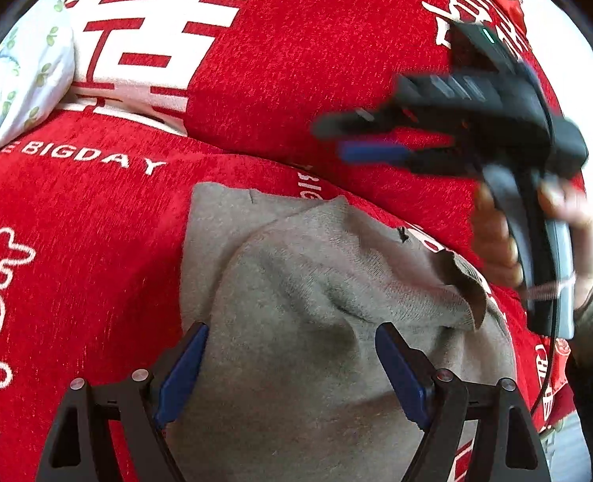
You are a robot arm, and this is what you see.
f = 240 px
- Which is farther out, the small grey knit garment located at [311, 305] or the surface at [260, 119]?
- The surface at [260, 119].
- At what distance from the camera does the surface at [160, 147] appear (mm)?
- 260mm.
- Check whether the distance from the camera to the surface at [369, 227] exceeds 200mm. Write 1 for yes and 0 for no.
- 1
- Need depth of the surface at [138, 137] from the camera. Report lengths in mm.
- 247mm.
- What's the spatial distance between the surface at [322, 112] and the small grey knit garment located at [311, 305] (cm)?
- 24.0cm.
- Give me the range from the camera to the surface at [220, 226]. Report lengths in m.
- 0.185m.
